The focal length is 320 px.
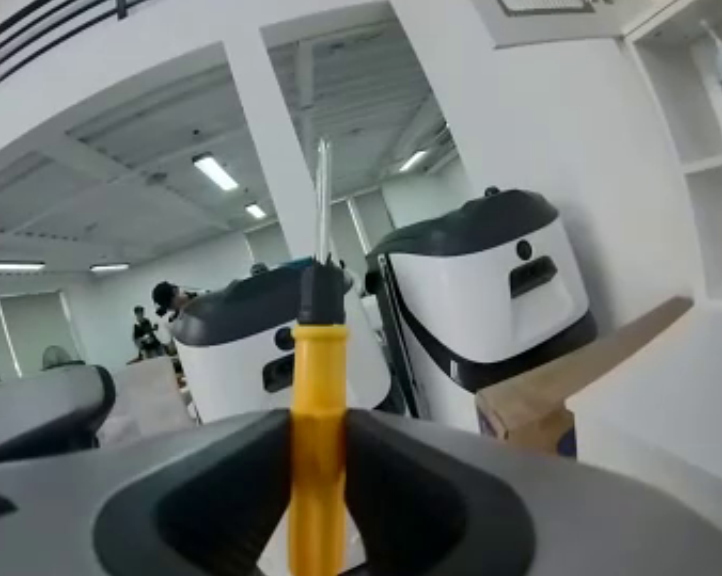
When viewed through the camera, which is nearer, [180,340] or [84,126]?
[180,340]

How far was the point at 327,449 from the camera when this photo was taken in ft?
0.343

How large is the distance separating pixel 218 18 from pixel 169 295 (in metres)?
2.002

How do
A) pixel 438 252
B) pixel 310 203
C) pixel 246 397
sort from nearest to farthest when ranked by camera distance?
1. pixel 246 397
2. pixel 438 252
3. pixel 310 203

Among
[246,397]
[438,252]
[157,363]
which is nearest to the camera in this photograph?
[246,397]

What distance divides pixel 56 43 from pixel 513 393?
3160mm

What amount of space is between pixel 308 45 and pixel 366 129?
96.91 inches

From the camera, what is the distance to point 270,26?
1.383 m

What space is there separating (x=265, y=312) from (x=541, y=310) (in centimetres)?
72.5

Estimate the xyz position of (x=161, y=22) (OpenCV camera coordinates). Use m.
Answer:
(-1.095, -1.493, 1.241)

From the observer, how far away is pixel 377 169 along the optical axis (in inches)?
229.21

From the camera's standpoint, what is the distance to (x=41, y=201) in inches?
91.73

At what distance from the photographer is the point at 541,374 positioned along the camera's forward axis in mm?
675

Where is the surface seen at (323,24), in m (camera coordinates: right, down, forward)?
(-0.179, -1.549, 1.528)

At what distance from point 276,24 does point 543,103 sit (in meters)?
1.432

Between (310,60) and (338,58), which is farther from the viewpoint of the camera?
(338,58)

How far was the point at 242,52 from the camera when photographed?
4.478 ft

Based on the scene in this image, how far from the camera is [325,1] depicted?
4.607ft

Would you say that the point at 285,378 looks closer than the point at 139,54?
Yes

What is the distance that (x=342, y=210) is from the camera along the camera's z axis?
5967 mm

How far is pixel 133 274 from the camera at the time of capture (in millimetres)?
5270

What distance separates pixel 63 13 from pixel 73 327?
593.0 centimetres

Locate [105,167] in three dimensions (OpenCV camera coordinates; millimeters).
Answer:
(-2309, -1063, 2259)
